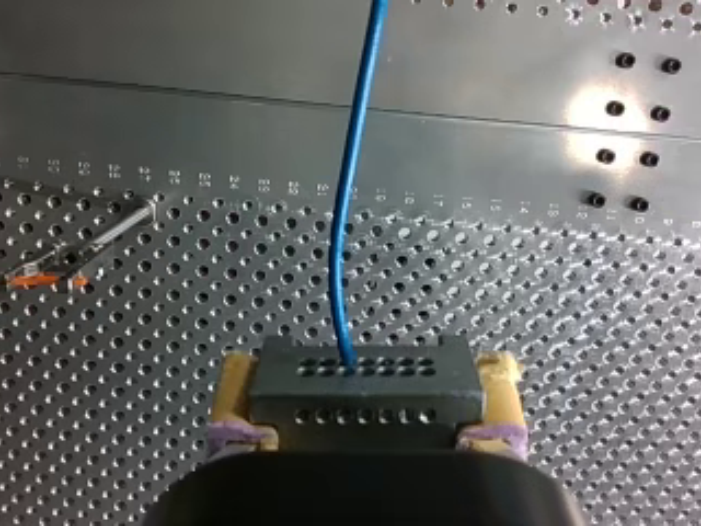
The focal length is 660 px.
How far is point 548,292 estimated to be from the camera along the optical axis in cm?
47.1

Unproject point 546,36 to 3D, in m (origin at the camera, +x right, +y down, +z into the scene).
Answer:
(0.124, -0.144, 0.423)

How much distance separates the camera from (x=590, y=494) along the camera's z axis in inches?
20.40

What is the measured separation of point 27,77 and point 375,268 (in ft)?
0.85

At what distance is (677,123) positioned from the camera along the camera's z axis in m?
0.44

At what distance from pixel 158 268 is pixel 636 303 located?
341 millimetres

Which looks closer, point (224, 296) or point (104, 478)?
point (224, 296)

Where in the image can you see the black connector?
(358, 386)

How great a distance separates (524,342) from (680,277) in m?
0.12

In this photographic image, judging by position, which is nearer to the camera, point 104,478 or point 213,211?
point 213,211

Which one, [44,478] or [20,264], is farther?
[44,478]

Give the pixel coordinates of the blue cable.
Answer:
(338,233)

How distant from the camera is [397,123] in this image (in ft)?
1.44

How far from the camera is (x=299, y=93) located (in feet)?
1.42

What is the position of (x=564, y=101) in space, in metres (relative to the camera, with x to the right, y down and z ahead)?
(0.140, -0.105, 0.434)

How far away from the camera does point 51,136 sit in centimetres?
44.1

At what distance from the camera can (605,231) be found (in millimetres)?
458

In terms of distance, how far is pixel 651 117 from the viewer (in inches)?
17.18

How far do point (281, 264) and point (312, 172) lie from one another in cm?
6.9
